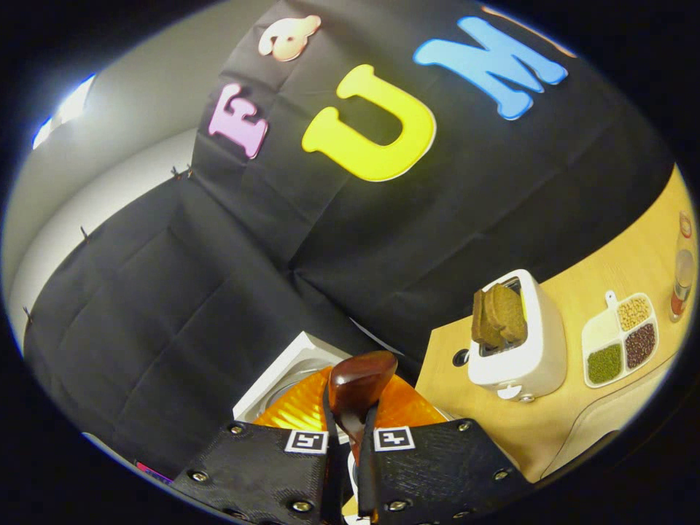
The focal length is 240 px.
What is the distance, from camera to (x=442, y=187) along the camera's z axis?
497 mm

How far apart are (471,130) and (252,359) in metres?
1.15

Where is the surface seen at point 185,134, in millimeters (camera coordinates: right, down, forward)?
(-1470, -1320, 1391)

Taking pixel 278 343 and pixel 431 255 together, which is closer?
pixel 431 255

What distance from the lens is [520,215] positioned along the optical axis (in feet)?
1.47

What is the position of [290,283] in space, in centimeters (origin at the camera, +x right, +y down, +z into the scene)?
(-20.9, 8.3, 80.2)

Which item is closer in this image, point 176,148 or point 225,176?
point 225,176

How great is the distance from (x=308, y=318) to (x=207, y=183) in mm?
720

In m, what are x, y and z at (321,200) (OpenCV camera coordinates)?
(-0.084, -0.208, 0.660)

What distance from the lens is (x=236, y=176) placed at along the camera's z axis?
718 millimetres

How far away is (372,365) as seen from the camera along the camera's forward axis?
8.3cm

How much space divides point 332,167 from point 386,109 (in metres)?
0.23

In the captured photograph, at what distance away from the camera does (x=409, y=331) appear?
772mm

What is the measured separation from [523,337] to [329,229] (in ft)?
1.95

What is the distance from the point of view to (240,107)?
1.744 feet

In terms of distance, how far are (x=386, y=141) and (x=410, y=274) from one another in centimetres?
42.5

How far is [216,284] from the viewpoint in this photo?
87.1cm

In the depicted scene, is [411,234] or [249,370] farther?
[249,370]

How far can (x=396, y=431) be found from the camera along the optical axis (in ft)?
0.20

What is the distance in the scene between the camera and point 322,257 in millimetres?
771

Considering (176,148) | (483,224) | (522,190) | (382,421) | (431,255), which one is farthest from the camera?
(176,148)

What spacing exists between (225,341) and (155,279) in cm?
46.1

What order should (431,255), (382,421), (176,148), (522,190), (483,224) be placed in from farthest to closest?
(176,148) → (431,255) → (483,224) → (522,190) → (382,421)
